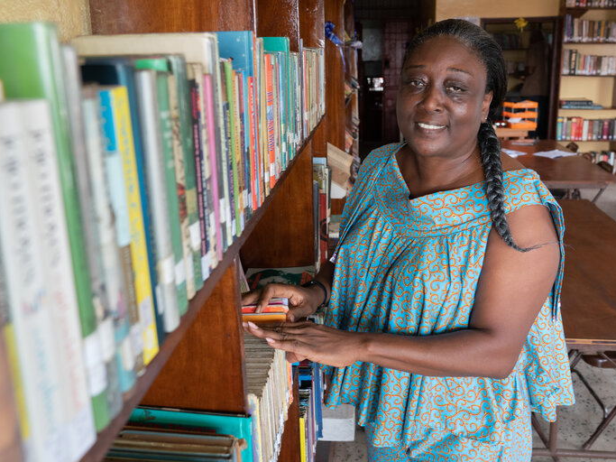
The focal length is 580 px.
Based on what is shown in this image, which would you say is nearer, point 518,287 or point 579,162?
point 518,287

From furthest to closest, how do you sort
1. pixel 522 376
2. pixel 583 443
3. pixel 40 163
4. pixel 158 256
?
pixel 583 443 > pixel 522 376 > pixel 158 256 > pixel 40 163

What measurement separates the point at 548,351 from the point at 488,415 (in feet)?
0.71

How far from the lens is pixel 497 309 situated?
1221mm

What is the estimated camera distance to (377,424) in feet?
4.64

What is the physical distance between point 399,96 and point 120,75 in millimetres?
938

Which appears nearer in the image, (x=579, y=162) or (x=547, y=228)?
(x=547, y=228)

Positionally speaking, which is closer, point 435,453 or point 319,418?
point 435,453

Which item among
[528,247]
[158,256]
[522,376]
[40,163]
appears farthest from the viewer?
[522,376]

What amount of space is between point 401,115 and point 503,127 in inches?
243

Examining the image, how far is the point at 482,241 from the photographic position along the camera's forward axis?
1229mm

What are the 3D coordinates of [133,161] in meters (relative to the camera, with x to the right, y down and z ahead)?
(-0.15, -0.06, 0.49)

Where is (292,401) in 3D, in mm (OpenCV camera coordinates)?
(-40, 445, 1505)

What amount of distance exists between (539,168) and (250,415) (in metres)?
4.32

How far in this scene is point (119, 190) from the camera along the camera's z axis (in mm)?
466

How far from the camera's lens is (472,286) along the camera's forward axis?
125cm

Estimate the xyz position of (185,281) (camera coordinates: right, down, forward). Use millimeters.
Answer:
(-133, 55, 626)

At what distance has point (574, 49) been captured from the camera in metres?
7.73

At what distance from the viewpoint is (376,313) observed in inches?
54.7

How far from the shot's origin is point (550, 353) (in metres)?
1.41

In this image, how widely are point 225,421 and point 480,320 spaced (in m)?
0.61

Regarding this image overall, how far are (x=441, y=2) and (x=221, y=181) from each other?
25.4 ft

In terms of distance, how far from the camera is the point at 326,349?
1.15 m
